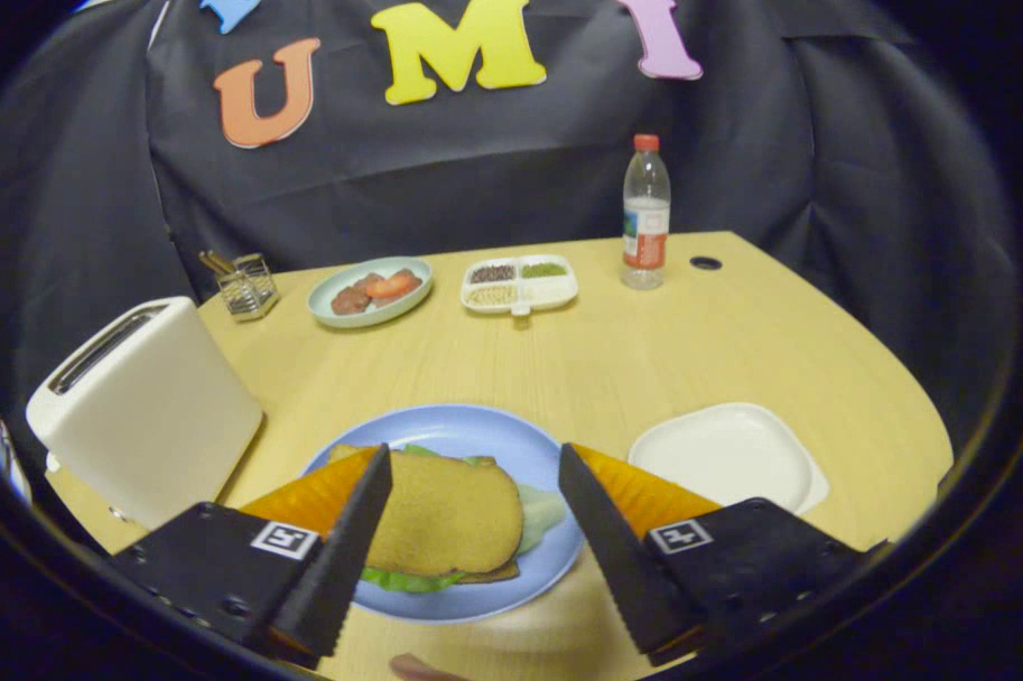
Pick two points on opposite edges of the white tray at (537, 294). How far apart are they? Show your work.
Physical size ≈ 16.2 cm
Edge pixels: (461, 291), (576, 280)
Size in pixels = √((576 − 461)² + (291 − 280)²) = 116 px
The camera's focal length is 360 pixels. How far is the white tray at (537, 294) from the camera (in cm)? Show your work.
Distance from the camera = focal length × physical size ÷ size in pixels = 360 × 16.2 ÷ 116 = 50.3 cm
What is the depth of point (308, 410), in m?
0.320
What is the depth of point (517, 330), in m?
0.422
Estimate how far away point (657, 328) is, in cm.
38.1
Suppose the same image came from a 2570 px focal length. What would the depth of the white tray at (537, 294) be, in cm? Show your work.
Distance from the camera = focal length × physical size ÷ size in pixels = 2570 × 16.2 ÷ 116 = 358.9 cm
